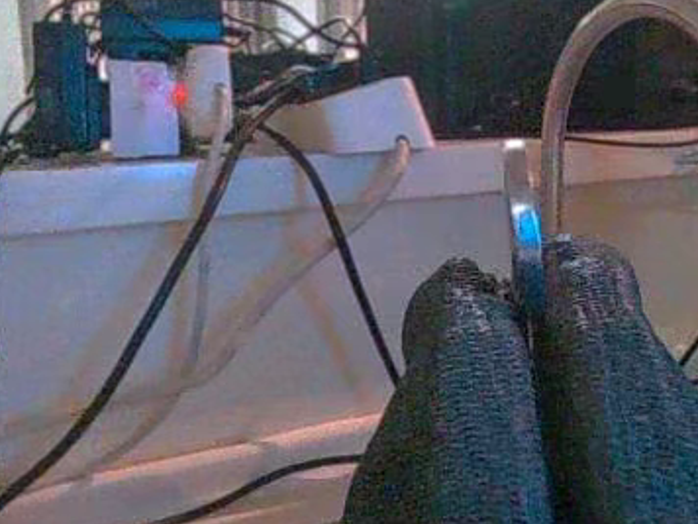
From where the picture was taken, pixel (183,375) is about 51.5 centimeters away.
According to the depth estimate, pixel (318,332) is 55.0 centimeters from the camera.
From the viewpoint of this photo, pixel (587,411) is 6.5 centimeters away.
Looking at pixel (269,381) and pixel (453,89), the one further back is pixel (453,89).
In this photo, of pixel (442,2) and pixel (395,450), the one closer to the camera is pixel (395,450).
